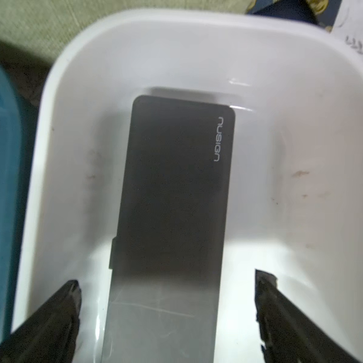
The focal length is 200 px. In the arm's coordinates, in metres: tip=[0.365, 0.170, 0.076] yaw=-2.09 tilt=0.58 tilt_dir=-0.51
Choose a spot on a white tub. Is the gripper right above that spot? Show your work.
White tub: pixel (319, 151)
Going straight down, the gripper lands at: (168, 271)
Offset right in the image: about 0.095 m
Offset up in the image: about 0.070 m
Image right, in the arm's axes = (cos(yaw), sin(yaw)) = (cos(-2.09), sin(-2.09)) = (-0.496, -0.868)
Image up, in the arm's axes = (-sin(yaw), cos(yaw)) = (0.868, -0.496)
Move = offset right * image right + offset up * image up = 0.095 * (-0.496, -0.868) + 0.070 * (0.868, -0.496) = (0.014, -0.117) m
New position = tip + move = (0.365, 0.170) + (0.014, -0.117) = (0.379, 0.053) m
Length of the move = sqrt(0.014^2 + (-0.117)^2) = 0.118 m
Lined up (within 0.02 m)? 0.118 >= 0.02, so no
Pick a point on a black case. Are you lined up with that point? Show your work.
Black case: pixel (175, 195)
Going straight down, the gripper lands at: (168, 271)
Offset right in the image: about 0.003 m
Offset up in the image: about 0.045 m
Image right, in the arm's axes = (cos(yaw), sin(yaw)) = (cos(-2.09), sin(-2.09)) = (-0.496, -0.868)
Image up, in the arm's axes = (-sin(yaw), cos(yaw)) = (0.868, -0.496)
Move = offset right * image right + offset up * image up = 0.003 * (-0.496, -0.868) + 0.045 * (0.868, -0.496) = (0.038, -0.025) m
New position = tip + move = (0.365, 0.170) + (0.038, -0.025) = (0.403, 0.145) m
Length of the move = sqrt(0.038^2 + (-0.025)^2) = 0.045 m
Lined up (within 0.02 m)? 0.045 >= 0.02, so no
